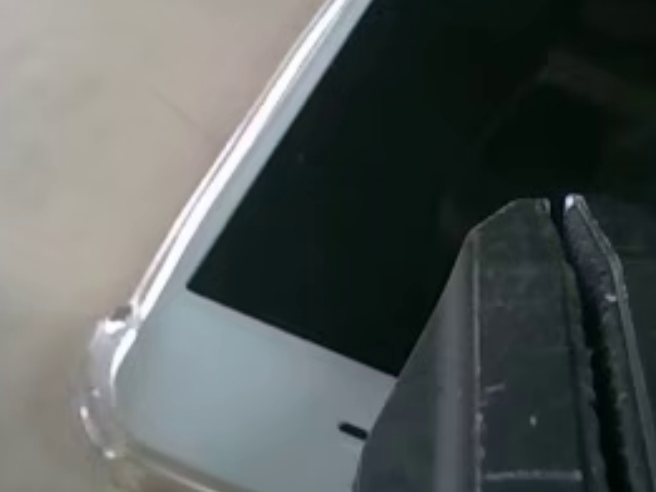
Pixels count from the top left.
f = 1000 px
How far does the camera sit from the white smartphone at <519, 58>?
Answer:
12.2cm
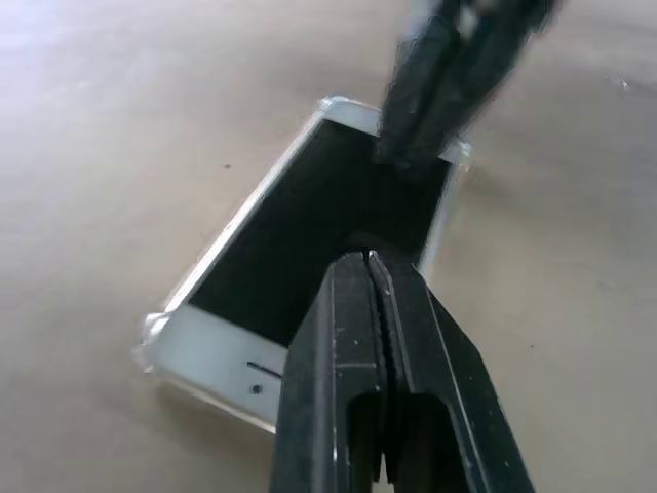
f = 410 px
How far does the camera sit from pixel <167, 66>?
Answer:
16.6cm
